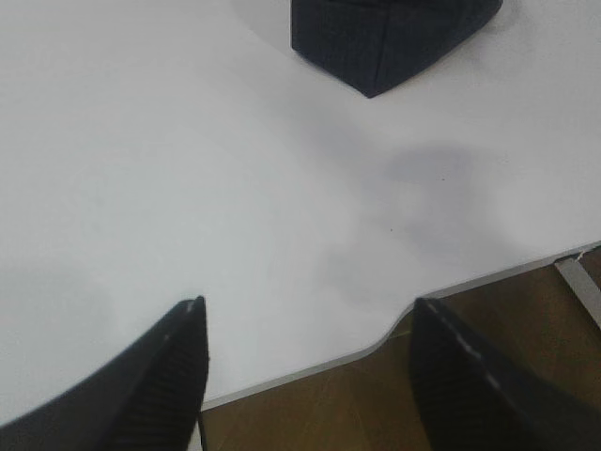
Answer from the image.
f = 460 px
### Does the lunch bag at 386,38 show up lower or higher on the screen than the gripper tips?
Higher

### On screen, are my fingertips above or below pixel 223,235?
Below

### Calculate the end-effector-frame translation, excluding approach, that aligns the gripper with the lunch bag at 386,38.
Right: 3.0 in, then up: 2.6 in

